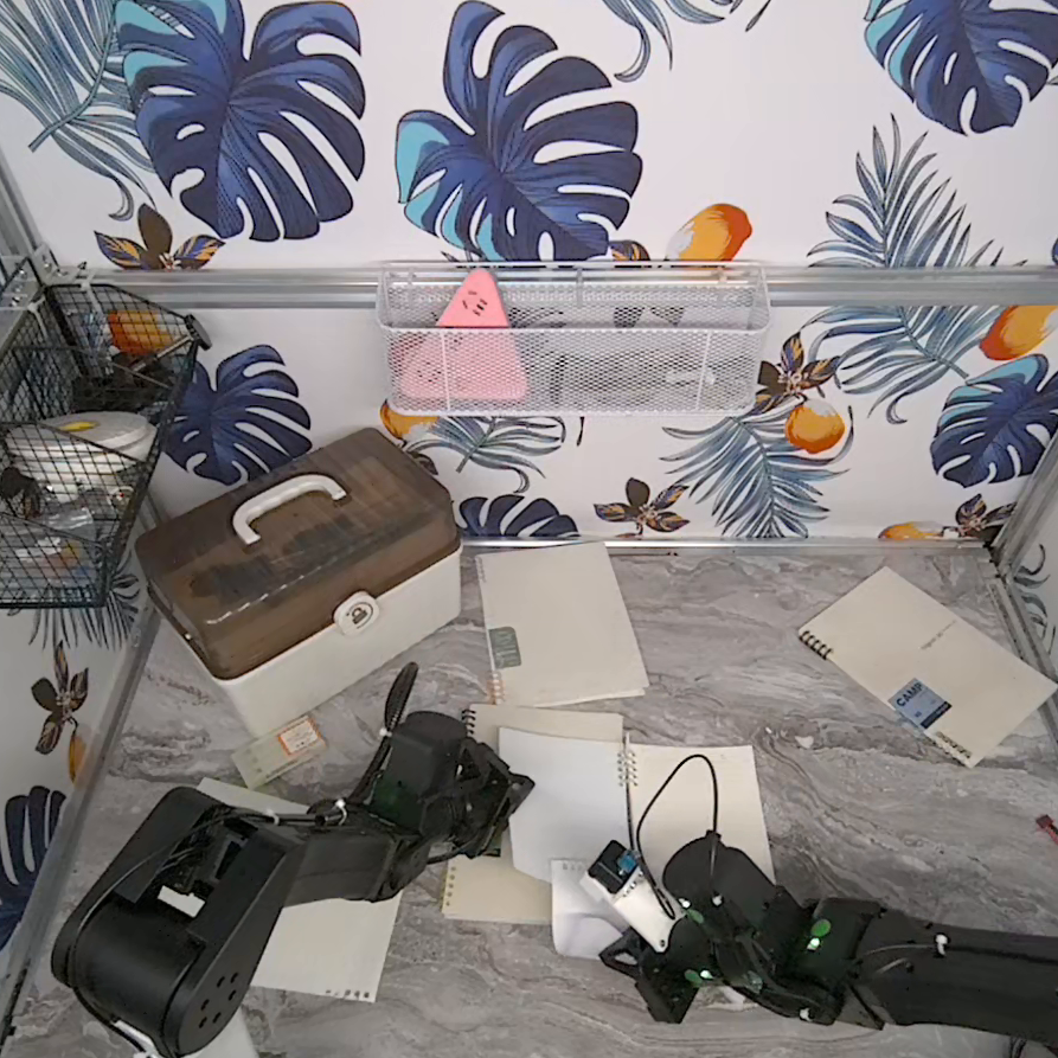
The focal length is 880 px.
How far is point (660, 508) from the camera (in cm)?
123.6
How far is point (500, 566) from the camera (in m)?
1.21
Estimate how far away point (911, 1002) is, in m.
0.57
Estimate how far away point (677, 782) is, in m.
0.77
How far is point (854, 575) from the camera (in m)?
1.21
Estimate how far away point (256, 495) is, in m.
0.99
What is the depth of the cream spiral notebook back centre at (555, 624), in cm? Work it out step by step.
Endpoints: (482, 629), (628, 619)
Physical span ≈ 19.1 cm
Apparent span = √((628 − 482)² + (629 − 619)²) = 146 px
Depth = focal length × physical span ÷ apparent span = 880 × 19.1 ÷ 146 = 115.1 cm
